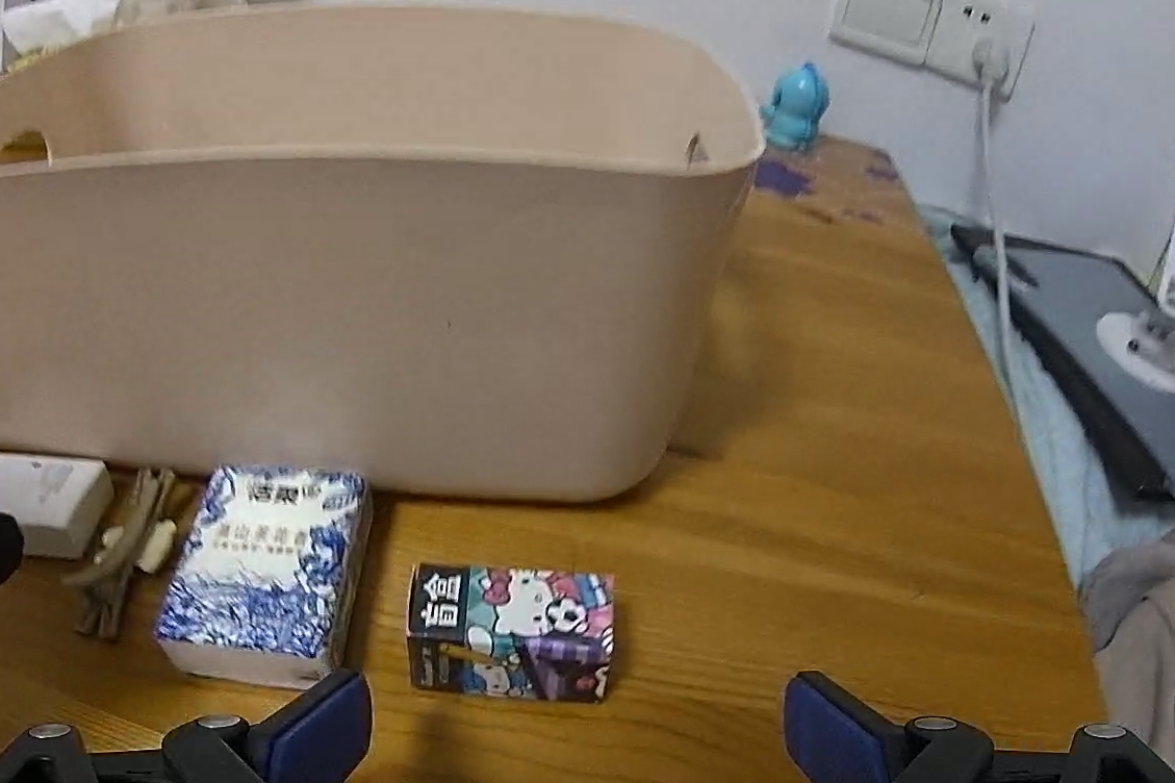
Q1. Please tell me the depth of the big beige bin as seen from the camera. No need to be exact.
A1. 17 cm

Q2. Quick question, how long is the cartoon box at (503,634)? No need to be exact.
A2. 5 cm

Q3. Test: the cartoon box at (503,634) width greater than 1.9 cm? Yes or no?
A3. yes

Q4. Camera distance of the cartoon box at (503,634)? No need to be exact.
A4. 18 cm

